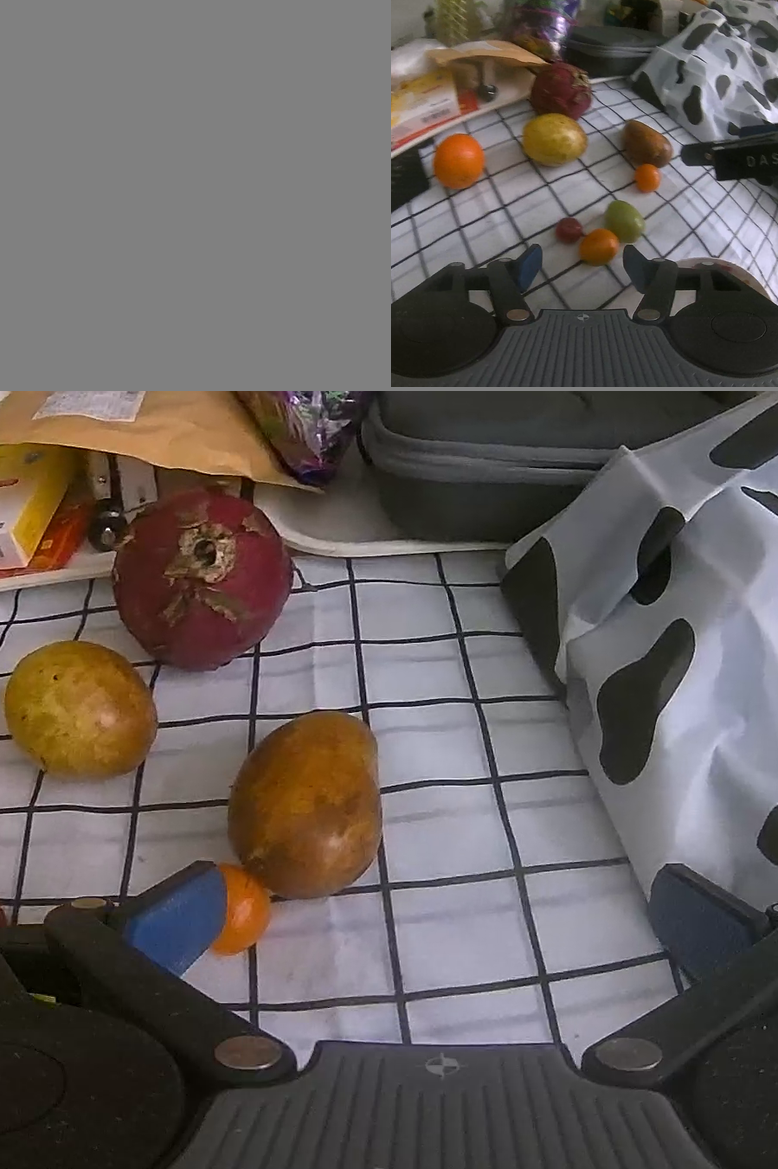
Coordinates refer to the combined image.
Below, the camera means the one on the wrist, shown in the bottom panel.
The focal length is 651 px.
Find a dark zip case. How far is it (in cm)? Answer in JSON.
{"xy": [519, 431], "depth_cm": 27.6}
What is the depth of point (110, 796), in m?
0.228
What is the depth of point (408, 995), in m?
0.189
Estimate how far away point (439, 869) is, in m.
0.220
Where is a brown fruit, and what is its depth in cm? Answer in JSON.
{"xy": [307, 806], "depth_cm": 19.1}
